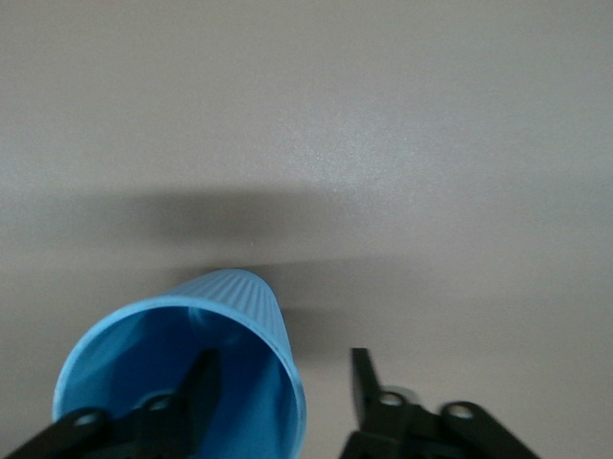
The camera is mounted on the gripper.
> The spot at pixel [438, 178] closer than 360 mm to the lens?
Yes
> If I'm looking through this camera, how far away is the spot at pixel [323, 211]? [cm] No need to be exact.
22 cm
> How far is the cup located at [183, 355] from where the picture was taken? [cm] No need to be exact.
20 cm
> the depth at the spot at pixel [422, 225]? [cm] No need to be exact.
22 cm
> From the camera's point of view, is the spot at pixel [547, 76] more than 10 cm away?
Yes
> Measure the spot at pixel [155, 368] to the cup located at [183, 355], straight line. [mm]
26 mm
